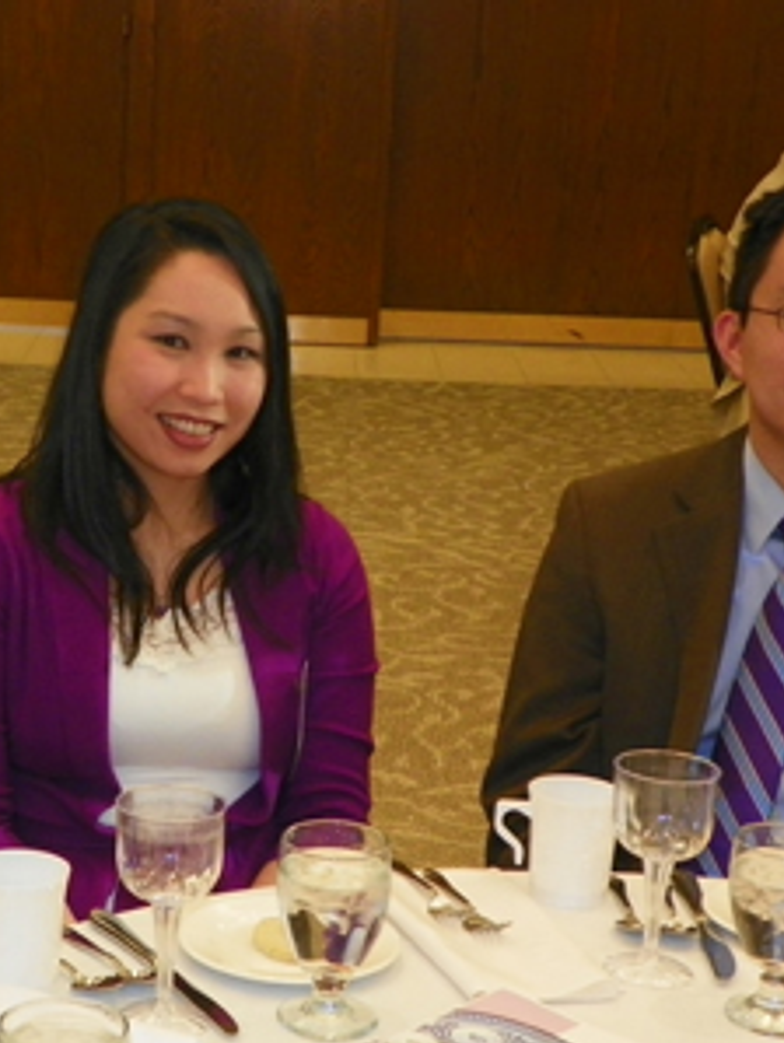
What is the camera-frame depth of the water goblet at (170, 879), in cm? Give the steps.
Opposite edges: (170, 783), (170, 1027)
Actual size parallel to the image plane ~ 20.3 cm
Size in the image = 1027 - 783 = 244 px
Focal length ~ 2040 px
Distance from the camera = focal length * actual size / size in the image = 2040 * 20.3 / 244 = 169.7 cm
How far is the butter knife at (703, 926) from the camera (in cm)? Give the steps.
Opposite edges: (677, 868), (730, 979)
Actual size parallel to the image plane ~ 11.0 cm
Size in the image = sqrt((730 - 677)**2 + (979 - 868)**2) = 123 px
Distance from the camera = focal length * actual size / size in the image = 2040 * 11.0 / 123 = 182.4 cm
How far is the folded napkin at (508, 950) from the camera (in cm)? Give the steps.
Opposite edges: (396, 875), (614, 994)
Actual size parallel to the image plane ~ 21.7 cm
Size in the image = sqrt((614 - 396)**2 + (994 - 875)**2) = 248 px
Distance from the camera = focal length * actual size / size in the image = 2040 * 21.7 / 248 = 178.5 cm
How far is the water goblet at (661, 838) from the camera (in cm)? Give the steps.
Opposite edges: (670, 750), (649, 988)
Actual size parallel to the image plane ~ 21.1 cm
Size in the image = sqrt((670 - 649)**2 + (988 - 750)**2) = 239 px
Distance from the camera = focal length * actual size / size in the image = 2040 * 21.1 / 239 = 180.1 cm
